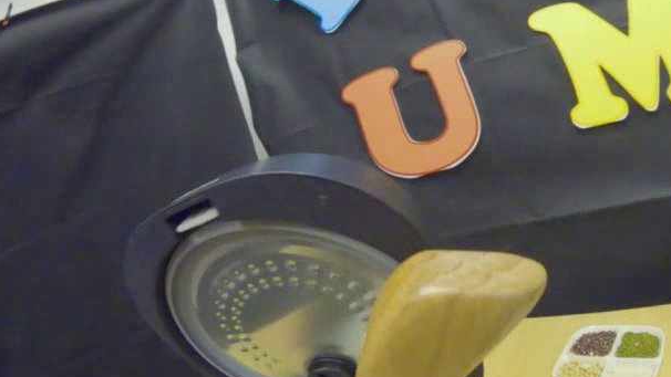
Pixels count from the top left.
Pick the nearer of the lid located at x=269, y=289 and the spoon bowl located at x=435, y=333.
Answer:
I'd say the spoon bowl.
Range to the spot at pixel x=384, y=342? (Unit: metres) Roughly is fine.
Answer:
I'd say 0.07 m.
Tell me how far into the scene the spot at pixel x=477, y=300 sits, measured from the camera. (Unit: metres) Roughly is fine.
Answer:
Depth: 0.07 m.
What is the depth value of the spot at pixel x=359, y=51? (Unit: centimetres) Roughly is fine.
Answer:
Roughly 84 cm.
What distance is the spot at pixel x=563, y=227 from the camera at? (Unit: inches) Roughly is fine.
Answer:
Roughly 23 in.
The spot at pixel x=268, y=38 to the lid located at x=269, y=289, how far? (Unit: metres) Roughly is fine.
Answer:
About 1.04 m apart.
